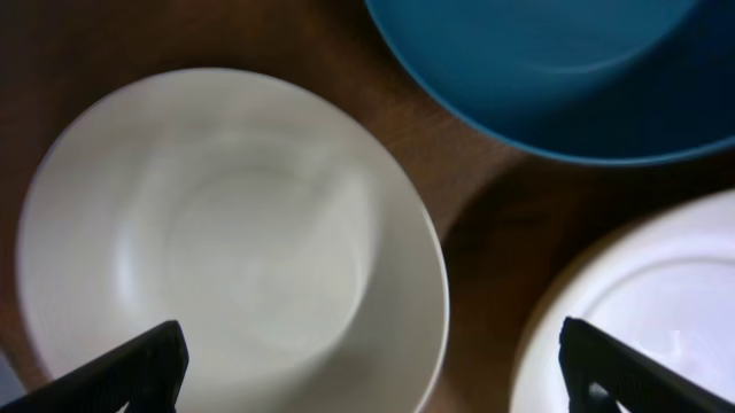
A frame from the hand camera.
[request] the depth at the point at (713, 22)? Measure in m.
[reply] 0.168m.
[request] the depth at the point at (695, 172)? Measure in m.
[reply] 0.181m.
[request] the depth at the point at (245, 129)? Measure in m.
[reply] 0.205m.
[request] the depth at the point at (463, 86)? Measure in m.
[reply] 0.185m.
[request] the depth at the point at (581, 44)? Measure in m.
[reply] 0.178m.
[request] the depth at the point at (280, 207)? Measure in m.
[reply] 0.209m.
